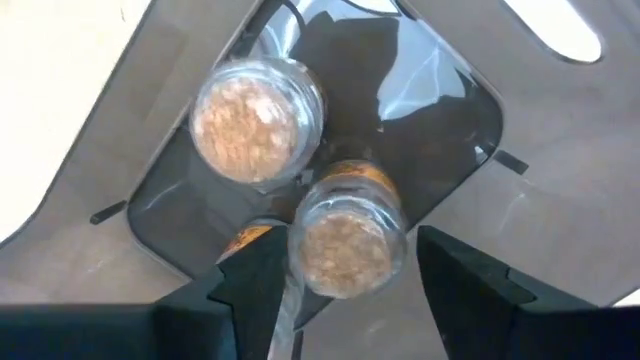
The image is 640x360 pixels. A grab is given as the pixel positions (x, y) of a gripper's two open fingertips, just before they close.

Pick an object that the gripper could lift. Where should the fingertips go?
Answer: [[229, 35], [314, 183]]

